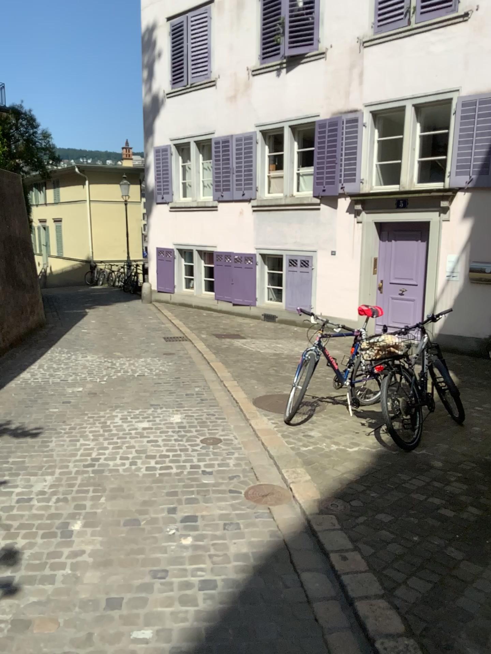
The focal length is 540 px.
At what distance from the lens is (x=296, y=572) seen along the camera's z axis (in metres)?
2.59

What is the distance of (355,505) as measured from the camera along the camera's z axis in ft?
10.6

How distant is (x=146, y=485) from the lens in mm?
3484

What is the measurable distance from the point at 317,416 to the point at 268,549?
2.27 m

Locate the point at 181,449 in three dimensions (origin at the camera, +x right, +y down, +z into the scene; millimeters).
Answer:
(-494, 949, 4121)

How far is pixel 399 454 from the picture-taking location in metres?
4.07

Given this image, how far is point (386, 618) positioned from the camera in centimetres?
222

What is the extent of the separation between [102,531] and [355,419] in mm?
2690

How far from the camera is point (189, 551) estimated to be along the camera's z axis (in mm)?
2730

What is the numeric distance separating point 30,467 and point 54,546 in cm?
115

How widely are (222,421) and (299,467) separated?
116 cm

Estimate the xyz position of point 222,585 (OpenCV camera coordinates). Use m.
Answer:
(-0.11, 1.19, 2.47)

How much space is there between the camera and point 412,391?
14.7 ft

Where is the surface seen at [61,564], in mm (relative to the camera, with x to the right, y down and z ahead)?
(-883, 1143, 2582)

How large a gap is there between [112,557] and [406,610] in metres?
1.39

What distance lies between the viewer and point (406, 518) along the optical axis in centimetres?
307

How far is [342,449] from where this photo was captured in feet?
13.6
